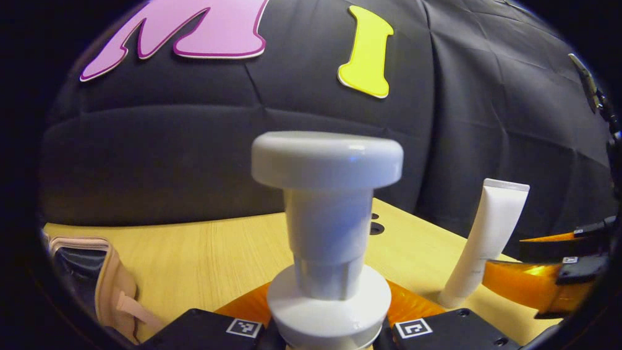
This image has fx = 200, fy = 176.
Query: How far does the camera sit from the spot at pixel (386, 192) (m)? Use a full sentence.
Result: The spot at pixel (386, 192) sits 0.55 metres from the camera.
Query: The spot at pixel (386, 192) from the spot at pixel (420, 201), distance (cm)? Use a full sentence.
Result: Taking depth into account, the spot at pixel (386, 192) and the spot at pixel (420, 201) are 24 centimetres apart.
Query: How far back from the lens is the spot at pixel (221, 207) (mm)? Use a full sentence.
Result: The distance between the lens and the spot at pixel (221, 207) is 336 millimetres.
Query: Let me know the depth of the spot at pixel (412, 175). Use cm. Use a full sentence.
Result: From the viewpoint of this photo, the spot at pixel (412, 175) is 60 centimetres away.
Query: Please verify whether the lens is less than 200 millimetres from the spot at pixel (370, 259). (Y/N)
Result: N
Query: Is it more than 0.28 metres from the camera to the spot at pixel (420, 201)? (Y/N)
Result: Y
